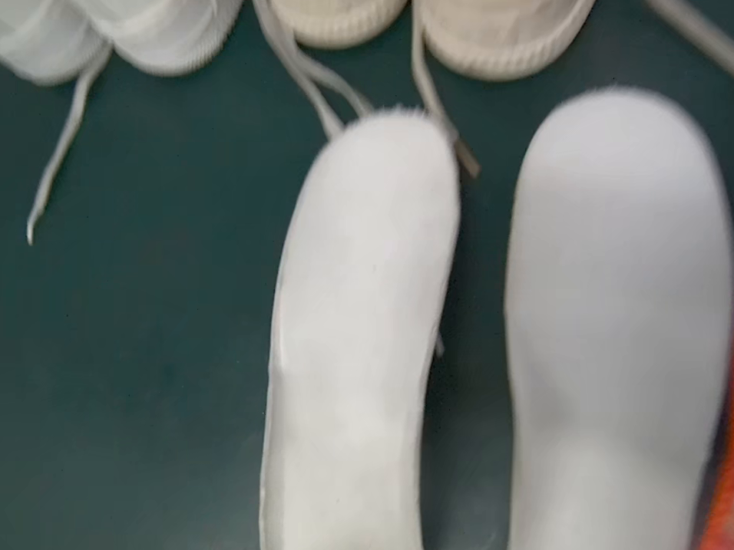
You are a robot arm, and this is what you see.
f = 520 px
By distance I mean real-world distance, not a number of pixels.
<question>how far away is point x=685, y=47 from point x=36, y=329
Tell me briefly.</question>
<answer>Estimated: 36.8 centimetres.</answer>
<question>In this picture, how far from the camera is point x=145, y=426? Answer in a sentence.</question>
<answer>The depth is 27.3 centimetres.</answer>
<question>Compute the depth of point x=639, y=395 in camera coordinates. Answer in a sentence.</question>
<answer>Its depth is about 18.6 centimetres.</answer>
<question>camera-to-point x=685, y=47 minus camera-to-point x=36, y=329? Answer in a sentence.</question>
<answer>I'd say -7.2 centimetres.</answer>
